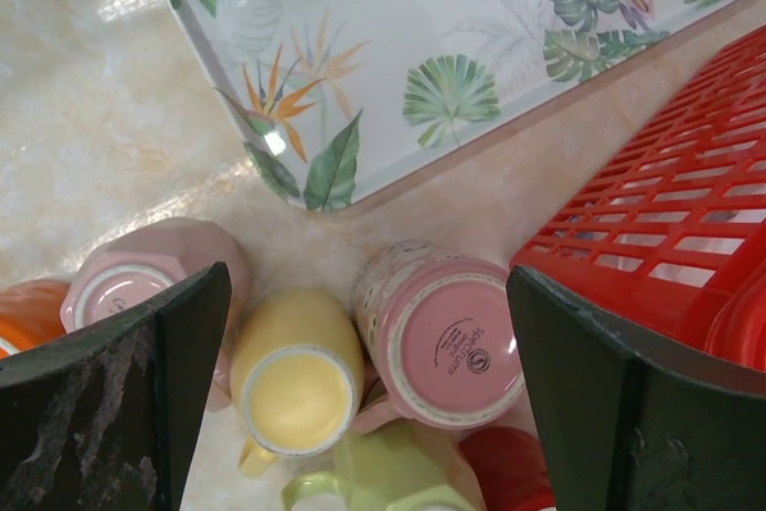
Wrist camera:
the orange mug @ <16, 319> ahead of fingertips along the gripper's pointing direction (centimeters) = 3.8
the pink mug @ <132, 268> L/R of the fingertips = left
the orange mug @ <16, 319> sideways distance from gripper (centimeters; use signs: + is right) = -17.9
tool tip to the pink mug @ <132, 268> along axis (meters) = 0.043
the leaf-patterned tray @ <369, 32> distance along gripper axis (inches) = 9.3
